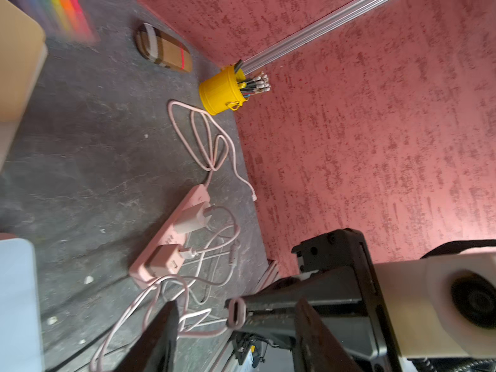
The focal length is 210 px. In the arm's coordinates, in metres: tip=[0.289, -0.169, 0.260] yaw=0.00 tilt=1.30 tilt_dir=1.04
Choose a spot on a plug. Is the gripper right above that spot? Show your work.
Plug: pixel (235, 312)
Going straight down, the gripper lands at: (21, 313)
Gap right in the image ≈ 0.022 m
Gap up in the image ≈ -0.001 m
Image right, in the arm's axes = (cos(yaw), sin(yaw)) = (cos(0.00), sin(0.00)) = (1.000, 0.000)
Image up, in the arm's axes = (-sin(yaw), cos(yaw)) = (0.000, 1.000)
Move = gap right × image right + gap up × image up = 0.022 × (1.000, 0.000) + (-0.001) × (0.000, 1.000) = (0.022, -0.001) m
Target = tip + move = (0.289, -0.169) + (0.022, -0.001) = (0.311, -0.170) m
Length of the move = √(0.022² + (-0.001)²) = 0.022 m
Lined up (within 0.02 m)? 0.022 ≥ 0.02, so no
